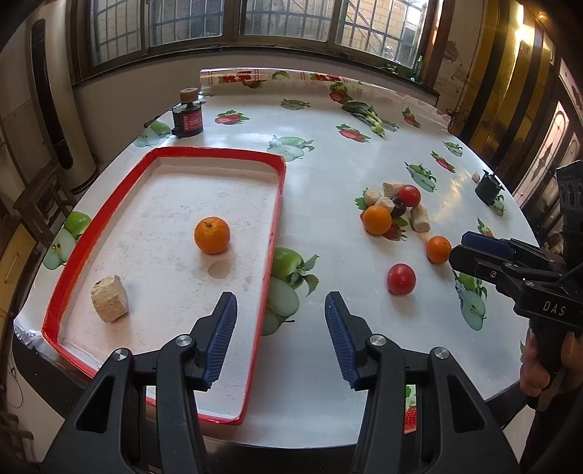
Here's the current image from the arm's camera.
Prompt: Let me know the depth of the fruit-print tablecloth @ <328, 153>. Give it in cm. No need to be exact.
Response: About 36 cm from the camera.

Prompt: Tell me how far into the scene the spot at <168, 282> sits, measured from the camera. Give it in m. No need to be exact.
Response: 0.19 m, roughly.

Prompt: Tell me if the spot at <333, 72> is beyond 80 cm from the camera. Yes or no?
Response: yes

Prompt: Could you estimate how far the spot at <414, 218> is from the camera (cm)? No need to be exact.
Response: About 27 cm from the camera.

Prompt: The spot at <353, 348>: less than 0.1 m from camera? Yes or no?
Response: yes

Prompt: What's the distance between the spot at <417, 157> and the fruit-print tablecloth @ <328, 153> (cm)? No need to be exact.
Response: About 24 cm apart.

